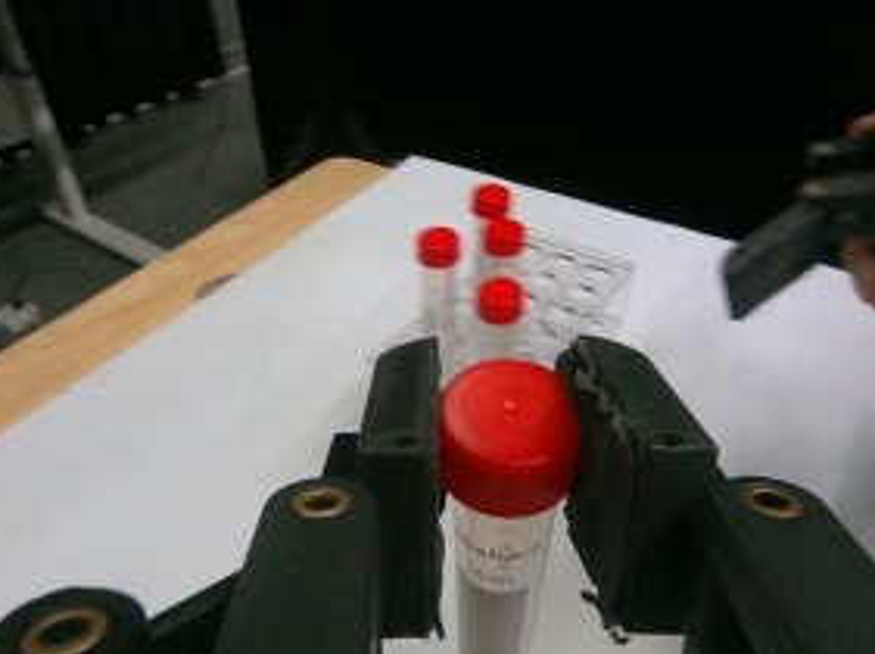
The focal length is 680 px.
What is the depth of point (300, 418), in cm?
40.5
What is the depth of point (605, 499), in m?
0.08
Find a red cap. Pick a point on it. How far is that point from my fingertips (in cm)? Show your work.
Where the fingertips would meet: pixel (499, 419), depth ≈ 11.4 cm
Red cap: pixel (509, 443), depth ≈ 8.3 cm
Forward = object depth - fingertip depth = 8.3 - 11.4 = -3.1 cm
Right of the fingertips ≈ -0.1 cm
Down from the fingertips ≈ 0.1 cm
Straight-line distance = √(forward² + right² + down²) = √((-3.1)² + (-0.1)² + 0.1²) = 3.1 cm
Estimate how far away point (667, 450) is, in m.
0.07
